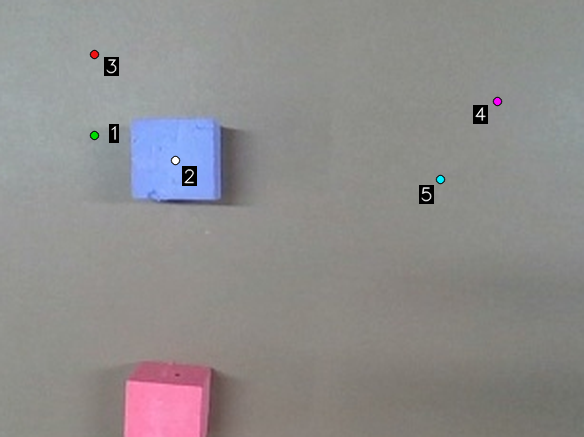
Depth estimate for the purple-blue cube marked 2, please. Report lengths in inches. roughly 21.6 in
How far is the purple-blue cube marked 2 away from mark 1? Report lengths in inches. roughly 3.8 in
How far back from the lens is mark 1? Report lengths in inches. roughly 23.8 in
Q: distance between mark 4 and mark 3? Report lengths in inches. roughly 12.7 in
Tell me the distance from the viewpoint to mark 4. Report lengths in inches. roughly 23.8 in
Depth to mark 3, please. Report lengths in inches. roughly 23.7 in
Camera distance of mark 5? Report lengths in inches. roughly 23.9 in
